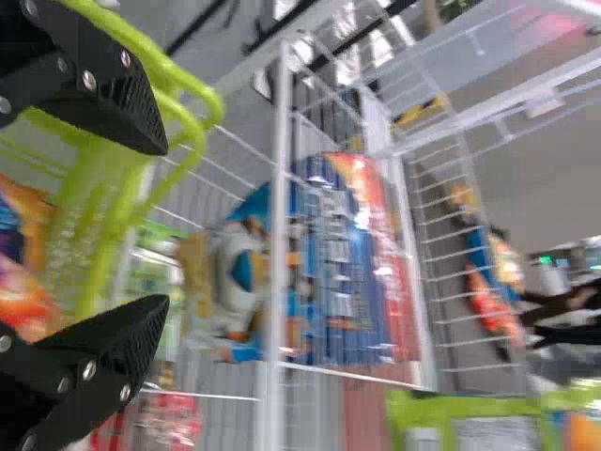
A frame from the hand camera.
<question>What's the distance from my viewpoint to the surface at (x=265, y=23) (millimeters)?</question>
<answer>The camera is 2304 mm from the surface at (x=265, y=23).</answer>
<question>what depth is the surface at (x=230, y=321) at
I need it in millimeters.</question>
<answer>Estimated at 450 mm.</answer>
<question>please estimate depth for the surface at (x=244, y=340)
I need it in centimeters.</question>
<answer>The surface at (x=244, y=340) sits about 43.9 cm away.</answer>
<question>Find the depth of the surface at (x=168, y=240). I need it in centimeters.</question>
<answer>The surface at (x=168, y=240) sits about 76.1 cm away.</answer>
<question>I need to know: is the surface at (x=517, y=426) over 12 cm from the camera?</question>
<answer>yep</answer>
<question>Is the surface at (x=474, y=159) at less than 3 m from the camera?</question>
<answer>yep</answer>
